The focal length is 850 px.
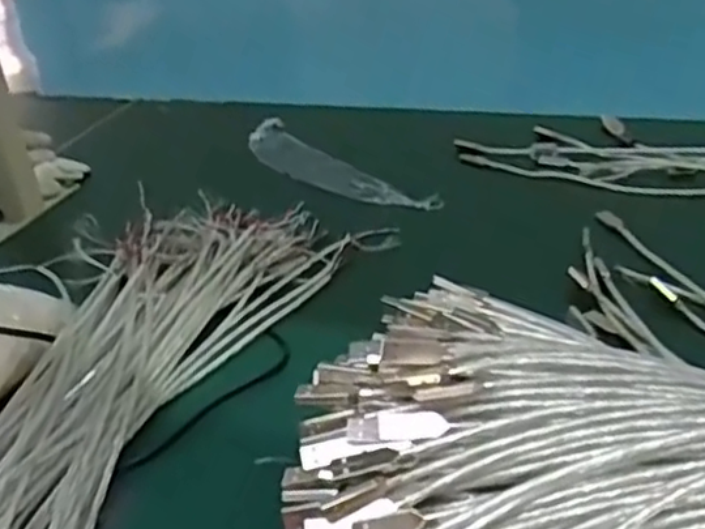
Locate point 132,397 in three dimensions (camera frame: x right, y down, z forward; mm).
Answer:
(-143, 86, 552)

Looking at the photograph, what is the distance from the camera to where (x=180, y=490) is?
20.44 inches

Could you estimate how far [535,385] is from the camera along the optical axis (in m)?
0.395

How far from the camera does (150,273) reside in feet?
2.216

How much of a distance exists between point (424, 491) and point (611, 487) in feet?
0.258

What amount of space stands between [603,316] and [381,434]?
280 millimetres

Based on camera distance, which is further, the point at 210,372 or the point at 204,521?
the point at 210,372

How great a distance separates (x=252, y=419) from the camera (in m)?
0.571

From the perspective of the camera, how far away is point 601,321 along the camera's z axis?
1.979 ft

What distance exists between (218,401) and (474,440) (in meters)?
0.242

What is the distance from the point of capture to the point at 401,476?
14.70 inches

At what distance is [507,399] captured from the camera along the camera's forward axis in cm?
39.2

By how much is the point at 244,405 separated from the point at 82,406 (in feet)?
0.344

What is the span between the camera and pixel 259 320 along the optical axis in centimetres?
64.3

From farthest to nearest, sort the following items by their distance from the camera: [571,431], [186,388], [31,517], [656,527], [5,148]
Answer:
[5,148], [186,388], [31,517], [571,431], [656,527]

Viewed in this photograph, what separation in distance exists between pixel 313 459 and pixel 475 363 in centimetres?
8.8

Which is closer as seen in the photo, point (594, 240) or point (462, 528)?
point (462, 528)

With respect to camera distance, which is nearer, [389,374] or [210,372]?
[389,374]

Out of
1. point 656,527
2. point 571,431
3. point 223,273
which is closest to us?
point 656,527

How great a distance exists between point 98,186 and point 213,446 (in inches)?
17.62

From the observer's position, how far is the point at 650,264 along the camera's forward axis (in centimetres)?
65.5

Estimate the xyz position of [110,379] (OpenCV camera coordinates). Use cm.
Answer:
(-16.1, 7.6, 56.6)

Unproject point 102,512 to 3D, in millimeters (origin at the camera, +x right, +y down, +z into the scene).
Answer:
(-143, 142, 486)
